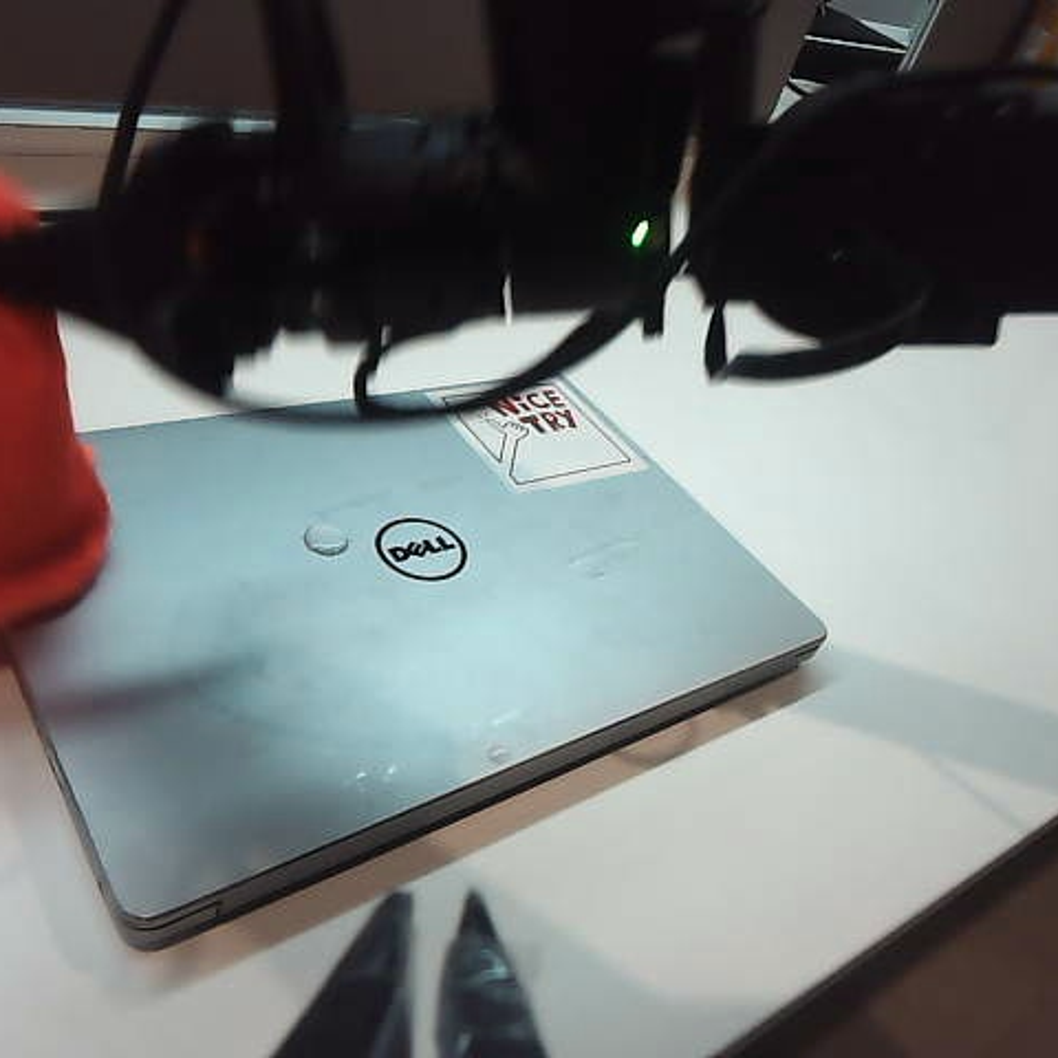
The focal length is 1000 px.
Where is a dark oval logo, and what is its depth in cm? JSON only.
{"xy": [419, 549], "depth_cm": 44.0}
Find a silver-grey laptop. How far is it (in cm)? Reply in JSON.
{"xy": [342, 638], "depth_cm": 39.0}
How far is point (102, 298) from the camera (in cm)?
28.1
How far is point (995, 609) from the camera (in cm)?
56.1
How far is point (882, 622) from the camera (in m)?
0.524
